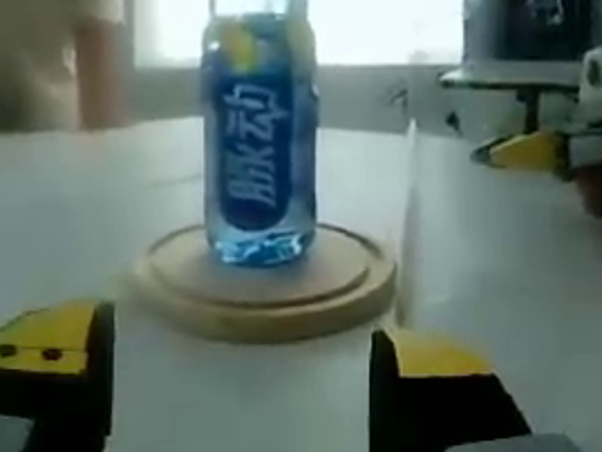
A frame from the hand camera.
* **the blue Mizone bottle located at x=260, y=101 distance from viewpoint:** 26 centimeters
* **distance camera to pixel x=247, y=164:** 27 centimeters
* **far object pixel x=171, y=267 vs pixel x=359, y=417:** Pixel x=171, y=267
